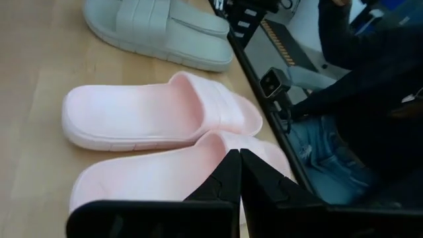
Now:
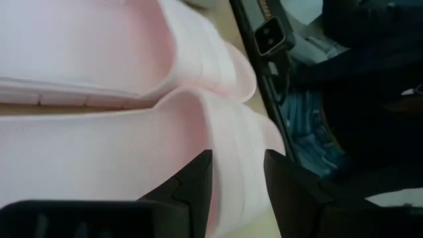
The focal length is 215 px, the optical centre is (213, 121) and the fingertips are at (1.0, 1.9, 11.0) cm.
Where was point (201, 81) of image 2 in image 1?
[221, 126]
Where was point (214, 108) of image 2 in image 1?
[229, 142]
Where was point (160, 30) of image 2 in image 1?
[192, 98]
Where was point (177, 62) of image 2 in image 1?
[205, 116]
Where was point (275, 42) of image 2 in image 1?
[275, 87]
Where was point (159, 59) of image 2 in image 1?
[194, 115]
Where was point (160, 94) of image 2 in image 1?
[198, 137]
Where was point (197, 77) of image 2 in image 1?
[218, 123]
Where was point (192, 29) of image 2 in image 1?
[211, 95]
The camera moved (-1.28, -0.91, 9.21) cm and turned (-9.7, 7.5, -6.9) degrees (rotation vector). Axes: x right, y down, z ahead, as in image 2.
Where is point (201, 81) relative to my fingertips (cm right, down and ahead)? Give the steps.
Match in image 1: (221, 126)
Lens distortion: small
Without the rotation = (221, 126) rotated by (9.7, -7.5, 6.9) degrees = (194, 89)
Disparity in y = 89 − 81 = 8 px, too small to triangulate
Estimated depth ≈ 15.5 cm
Right of the camera = (x − centre x) × depth ÷ focal length = (201 − 213) × 15.5 ÷ 215 = -0.9 cm
Down from the camera = (y − centre y) × depth ÷ focal length = (81 − 121) × 15.5 ÷ 215 = -2.9 cm
Offset = (right, down, depth) − fingertips = (-0.9, -2.9, 15.5) − (1.0, 1.9, 11.0) = (-1.9, -4.8, 4.5) cm
Between the fingers? no
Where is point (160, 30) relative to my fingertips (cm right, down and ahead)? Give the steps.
Match in image 1: (192, 98)
Lens distortion: small, but there's too little parallax to triangulate reliably
Estimated depth ≈ 15.2 cm
Right of the camera = (x − centre x) × depth ÷ focal length = (160 − 213) × 15.2 ÷ 215 = -3.7 cm
Down from the camera = (y − centre y) × depth ÷ focal length = (30 − 121) × 15.2 ÷ 215 = -6.4 cm
Offset = (right, down, depth) − fingertips = (-3.7, -6.4, 15.2) − (1.0, 1.9, 11.0) = (-4.7, -8.3, 4.2) cm
Between the fingers? no
